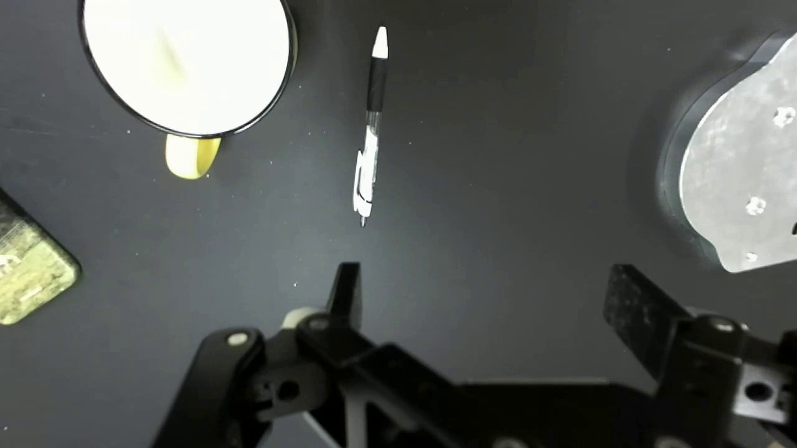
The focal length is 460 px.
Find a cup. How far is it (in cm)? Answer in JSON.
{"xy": [190, 155], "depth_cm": 24.8}
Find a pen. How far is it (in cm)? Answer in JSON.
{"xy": [375, 93], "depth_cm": 31.4}
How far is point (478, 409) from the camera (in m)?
0.076
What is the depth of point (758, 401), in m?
0.114
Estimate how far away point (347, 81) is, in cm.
31.5
